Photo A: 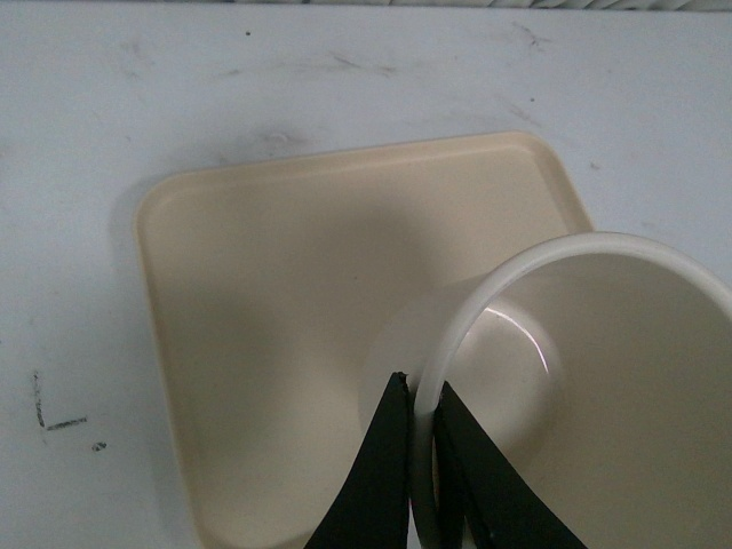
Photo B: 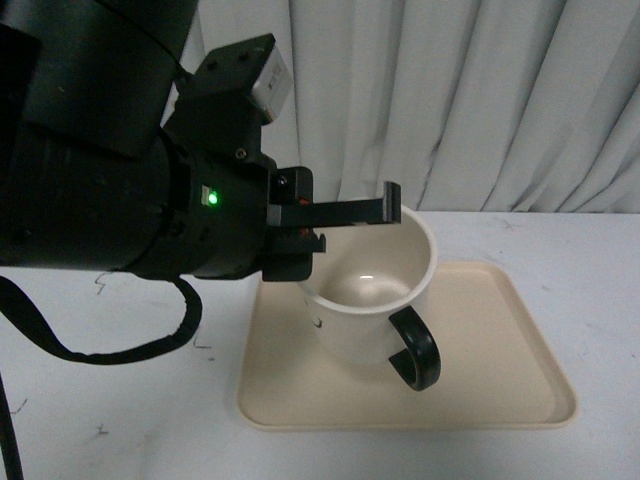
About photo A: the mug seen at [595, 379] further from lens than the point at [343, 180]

nope

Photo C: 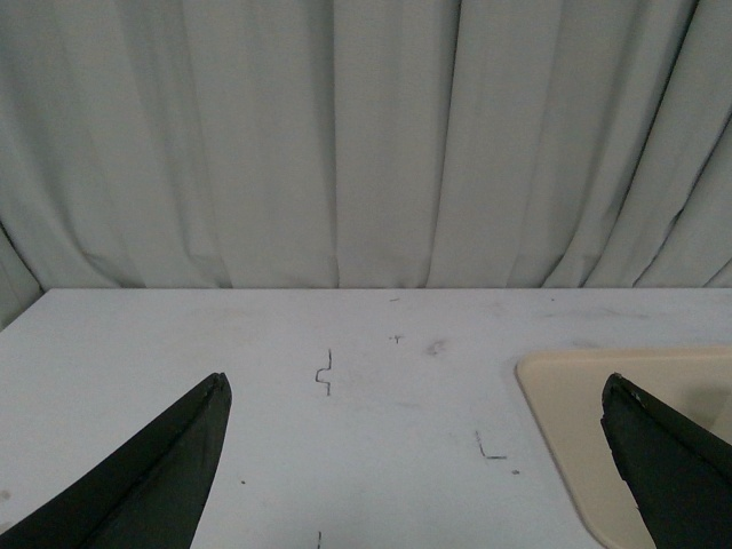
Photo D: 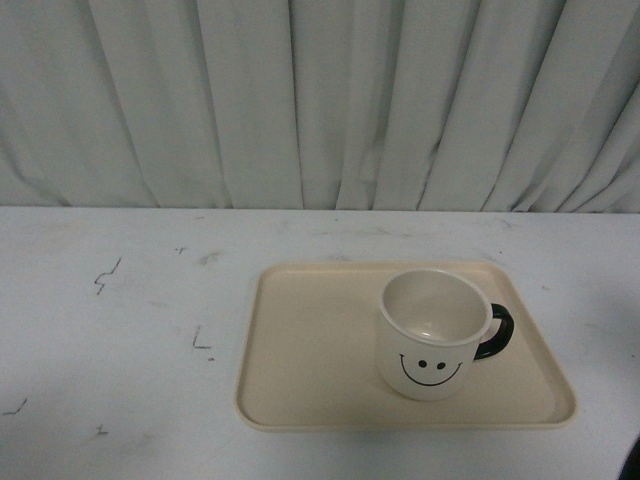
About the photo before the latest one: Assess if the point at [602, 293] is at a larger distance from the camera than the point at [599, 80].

yep

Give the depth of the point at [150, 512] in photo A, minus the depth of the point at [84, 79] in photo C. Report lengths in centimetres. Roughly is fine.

-24 centimeters

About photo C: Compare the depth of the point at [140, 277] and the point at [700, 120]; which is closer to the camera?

the point at [700, 120]

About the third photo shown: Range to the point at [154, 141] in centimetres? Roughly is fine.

49 centimeters

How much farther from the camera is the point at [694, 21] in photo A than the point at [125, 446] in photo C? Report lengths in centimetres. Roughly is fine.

41 centimeters

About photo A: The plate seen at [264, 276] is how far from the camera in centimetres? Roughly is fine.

26 centimeters

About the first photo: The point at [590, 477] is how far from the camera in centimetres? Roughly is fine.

15 centimeters

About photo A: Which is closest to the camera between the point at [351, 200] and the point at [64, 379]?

the point at [64, 379]

